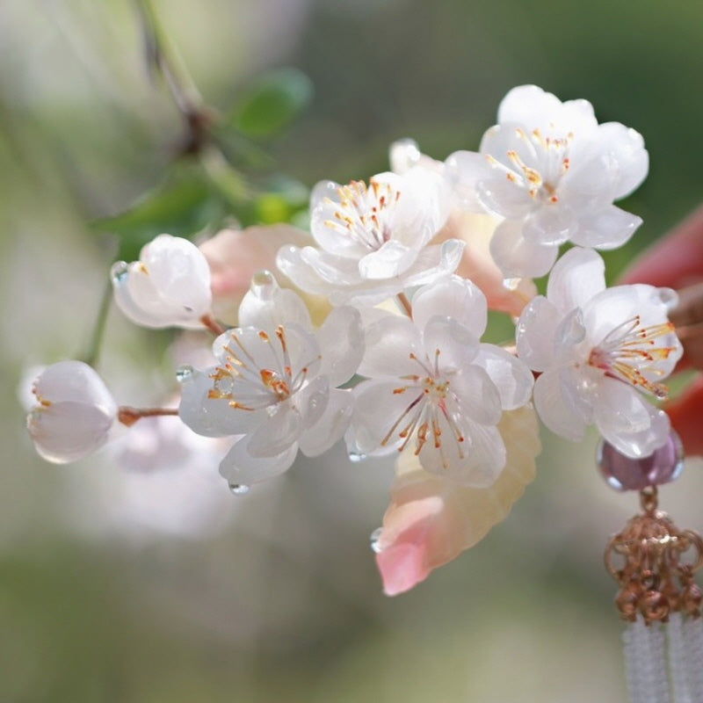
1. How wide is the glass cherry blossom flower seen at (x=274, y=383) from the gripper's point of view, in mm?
approx. 23 mm
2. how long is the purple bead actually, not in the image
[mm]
approx. 11 mm
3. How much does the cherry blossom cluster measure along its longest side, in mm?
approx. 78 mm
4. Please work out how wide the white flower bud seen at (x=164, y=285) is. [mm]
approx. 12 mm
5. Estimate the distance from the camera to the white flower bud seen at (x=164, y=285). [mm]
approx. 208 mm
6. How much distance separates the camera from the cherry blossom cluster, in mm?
approx. 193 mm
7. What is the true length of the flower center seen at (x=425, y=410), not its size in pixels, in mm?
approx. 13 mm
